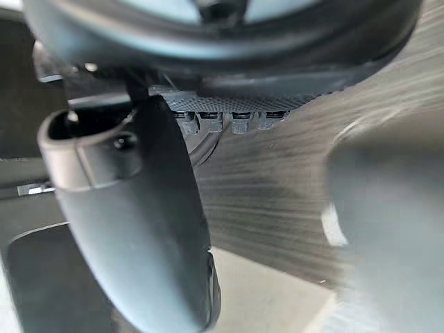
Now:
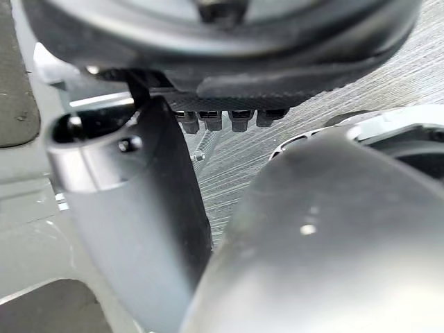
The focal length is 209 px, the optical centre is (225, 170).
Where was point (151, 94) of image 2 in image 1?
on the gripper
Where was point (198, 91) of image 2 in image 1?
on the gripper
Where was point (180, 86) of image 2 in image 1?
on the gripper
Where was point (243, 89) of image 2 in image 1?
on the gripper
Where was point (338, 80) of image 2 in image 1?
on the gripper
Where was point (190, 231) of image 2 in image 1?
on the gripper
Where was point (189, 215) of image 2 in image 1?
on the gripper
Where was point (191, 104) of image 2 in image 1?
on the gripper
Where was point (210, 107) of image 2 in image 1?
on the gripper
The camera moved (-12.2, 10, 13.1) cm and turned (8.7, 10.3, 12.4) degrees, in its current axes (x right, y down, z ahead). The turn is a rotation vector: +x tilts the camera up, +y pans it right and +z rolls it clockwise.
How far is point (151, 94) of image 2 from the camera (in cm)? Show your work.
Match in image 1: it moves with the camera, so can't triangulate
Depth by eye ≈ 6.5 cm
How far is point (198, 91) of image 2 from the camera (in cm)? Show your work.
Match in image 1: it moves with the camera, so can't triangulate
Depth by eye ≈ 6.6 cm
